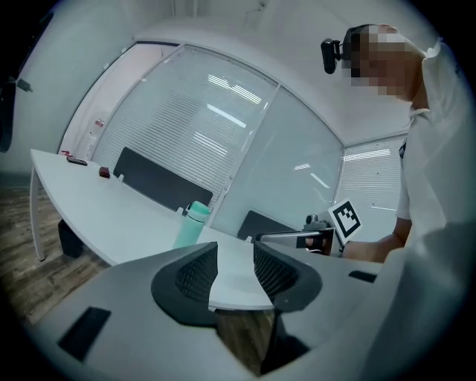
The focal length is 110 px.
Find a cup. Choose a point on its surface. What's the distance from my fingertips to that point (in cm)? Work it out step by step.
Where the fingertips would meet: at (245, 240), depth ≈ 11.0 cm
Cup: at (191, 226), depth ≈ 30.5 cm
Ahead = object depth − fingertip depth = 30.5 − 11.0 = 19.5 cm
Right of the fingertips ≈ -14.1 cm
Down from the fingertips ≈ 5.7 cm
Distance = √(ahead² + right² + down²) = √(19.5² + (-14.1)² + 5.7²) = 24.7 cm
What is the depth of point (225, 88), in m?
0.85
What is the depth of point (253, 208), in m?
0.93
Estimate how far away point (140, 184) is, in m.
0.69
